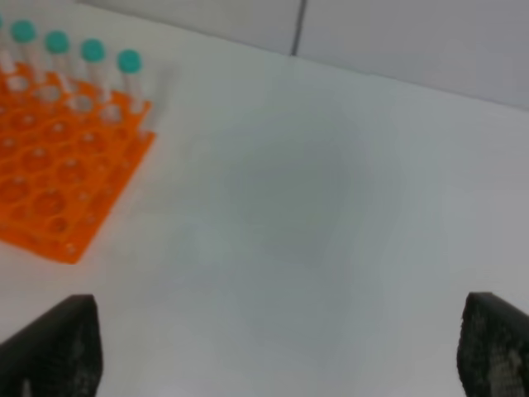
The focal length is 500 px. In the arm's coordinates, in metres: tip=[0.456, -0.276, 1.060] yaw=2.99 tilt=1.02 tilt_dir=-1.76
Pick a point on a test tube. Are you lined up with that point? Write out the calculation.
Test tube: pixel (58, 43)
Going straight down, the gripper lands: below the image
Offset right in the image: about -0.164 m
Offset up in the image: about 0.333 m
Image right, in the arm's axes = (cos(yaw), sin(yaw)) = (cos(2.99), sin(2.99)) = (-0.989, 0.151)
Image up, in the arm's axes = (-sin(yaw), cos(yaw)) = (-0.151, -0.989)
Move = offset right * image right + offset up * image up = -0.164 * (-0.989, 0.151) + 0.333 * (-0.151, -0.989) = (0.112, -0.354) m
Goal = tip + move = (0.456, -0.276) + (0.112, -0.354) = (0.568, -0.630) m
Length of the move = sqrt(0.112^2 + (-0.354)^2) = 0.371 m
Lined up (within 0.02 m)? 0.371 >= 0.02, so no
